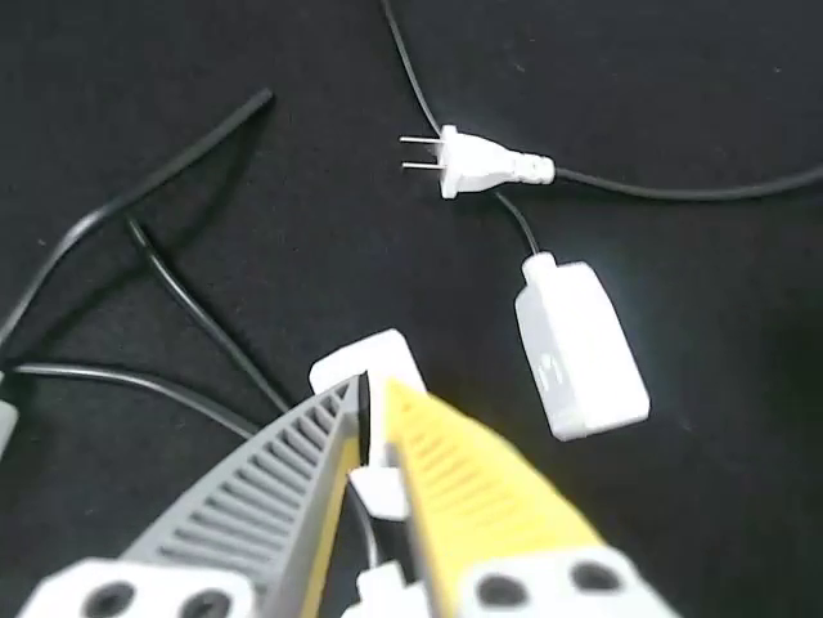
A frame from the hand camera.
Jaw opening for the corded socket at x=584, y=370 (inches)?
1.2 in
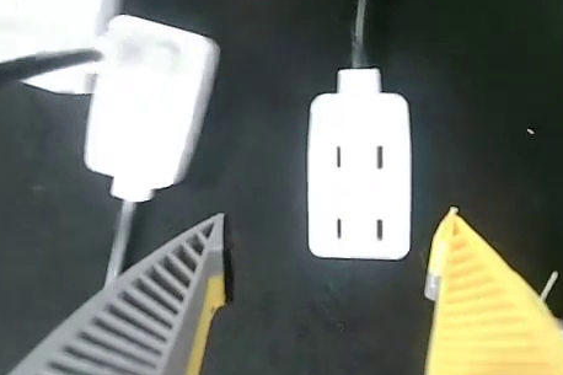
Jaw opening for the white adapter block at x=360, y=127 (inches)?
1.2 in
